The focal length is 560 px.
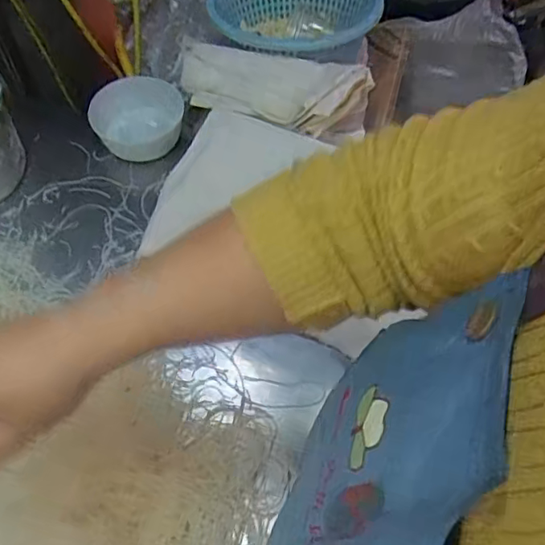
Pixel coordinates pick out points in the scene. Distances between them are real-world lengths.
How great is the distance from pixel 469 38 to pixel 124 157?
2.021ft

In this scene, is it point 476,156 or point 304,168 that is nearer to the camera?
point 476,156

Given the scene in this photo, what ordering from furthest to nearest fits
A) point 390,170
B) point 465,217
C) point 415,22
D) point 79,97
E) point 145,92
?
point 79,97 → point 415,22 → point 145,92 → point 390,170 → point 465,217

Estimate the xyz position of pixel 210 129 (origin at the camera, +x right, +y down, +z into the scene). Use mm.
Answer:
(-79, -182, 717)

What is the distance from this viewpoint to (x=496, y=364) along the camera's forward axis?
7.34 inches

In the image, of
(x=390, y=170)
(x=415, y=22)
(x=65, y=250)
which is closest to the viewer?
(x=390, y=170)

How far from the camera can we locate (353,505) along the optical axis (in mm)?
224

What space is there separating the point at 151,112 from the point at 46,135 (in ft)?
0.49

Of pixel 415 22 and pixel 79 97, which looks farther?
pixel 79 97

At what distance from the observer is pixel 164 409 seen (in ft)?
1.80

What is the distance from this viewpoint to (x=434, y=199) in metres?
0.27

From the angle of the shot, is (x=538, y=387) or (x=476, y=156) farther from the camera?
(x=476, y=156)

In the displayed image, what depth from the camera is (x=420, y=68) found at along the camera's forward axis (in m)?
1.04

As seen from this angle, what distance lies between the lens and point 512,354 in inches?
7.24

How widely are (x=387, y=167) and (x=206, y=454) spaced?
1.148 ft

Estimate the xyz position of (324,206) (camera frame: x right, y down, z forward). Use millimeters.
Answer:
(28, -36, 305)

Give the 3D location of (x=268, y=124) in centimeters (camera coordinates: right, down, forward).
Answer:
(-0.6, -18.5, 70.8)

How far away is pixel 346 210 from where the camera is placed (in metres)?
0.30

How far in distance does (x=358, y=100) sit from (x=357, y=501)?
611mm

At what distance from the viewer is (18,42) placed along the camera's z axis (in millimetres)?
1078

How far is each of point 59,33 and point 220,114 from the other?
2.000ft

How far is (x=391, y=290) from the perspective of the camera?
32.2 cm
